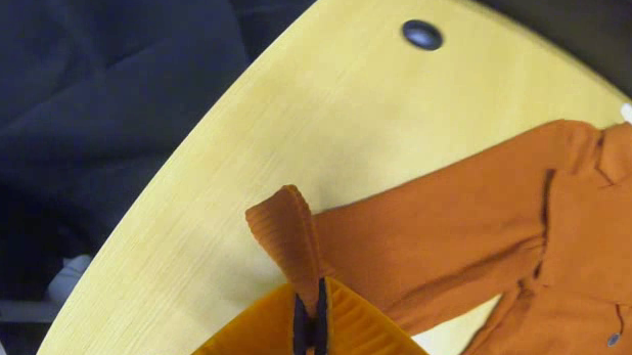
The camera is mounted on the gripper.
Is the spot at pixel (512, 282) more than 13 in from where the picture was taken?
No.
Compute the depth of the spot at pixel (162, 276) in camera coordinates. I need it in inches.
I'd say 9.8 in.
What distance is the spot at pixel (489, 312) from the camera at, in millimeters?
Roughly 246 mm from the viewpoint.
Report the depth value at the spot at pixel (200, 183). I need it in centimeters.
28.0 cm, roughly.
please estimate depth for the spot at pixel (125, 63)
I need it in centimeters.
Somewhere near 49.9 cm.
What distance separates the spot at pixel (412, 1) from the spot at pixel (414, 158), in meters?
Somewhere around 0.272 m.
